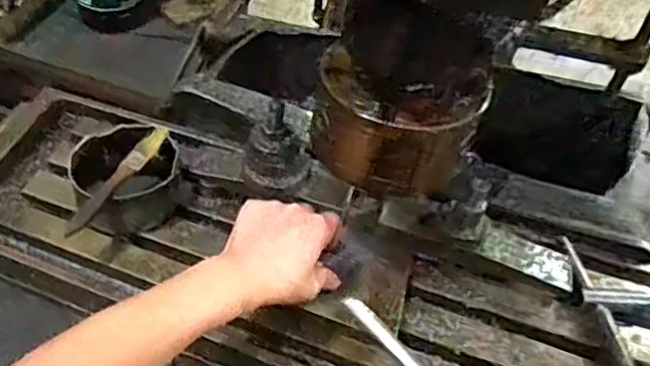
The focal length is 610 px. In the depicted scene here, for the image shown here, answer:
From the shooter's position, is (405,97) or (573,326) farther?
(573,326)

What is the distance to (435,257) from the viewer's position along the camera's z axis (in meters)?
0.620

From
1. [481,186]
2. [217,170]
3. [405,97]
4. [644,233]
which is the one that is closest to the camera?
[405,97]

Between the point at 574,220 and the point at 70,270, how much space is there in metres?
0.500

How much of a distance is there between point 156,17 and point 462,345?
52.04 inches

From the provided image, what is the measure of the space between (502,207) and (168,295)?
38.9 centimetres

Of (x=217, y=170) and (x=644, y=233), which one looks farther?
(x=644, y=233)

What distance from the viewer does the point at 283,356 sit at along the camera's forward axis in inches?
21.19

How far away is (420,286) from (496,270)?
0.230 ft

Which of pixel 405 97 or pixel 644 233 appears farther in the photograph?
pixel 644 233

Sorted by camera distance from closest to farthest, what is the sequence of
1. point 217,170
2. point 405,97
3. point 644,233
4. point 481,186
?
point 405,97
point 481,186
point 217,170
point 644,233

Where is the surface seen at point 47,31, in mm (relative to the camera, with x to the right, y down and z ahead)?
(-743, -407, 1486)

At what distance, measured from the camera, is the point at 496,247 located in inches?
23.34

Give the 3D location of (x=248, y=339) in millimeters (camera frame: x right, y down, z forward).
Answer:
(-71, 136, 533)

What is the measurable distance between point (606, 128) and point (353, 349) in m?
0.450

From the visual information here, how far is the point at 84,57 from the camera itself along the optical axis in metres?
1.559

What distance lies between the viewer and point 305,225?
48.1 centimetres

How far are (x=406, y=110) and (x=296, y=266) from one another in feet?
0.468

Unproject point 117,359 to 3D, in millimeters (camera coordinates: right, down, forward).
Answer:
(-126, 108, 354)

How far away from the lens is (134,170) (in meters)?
0.560

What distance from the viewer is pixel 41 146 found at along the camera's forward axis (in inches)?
26.29

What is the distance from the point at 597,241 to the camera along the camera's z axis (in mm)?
676

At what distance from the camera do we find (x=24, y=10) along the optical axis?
55.79 inches
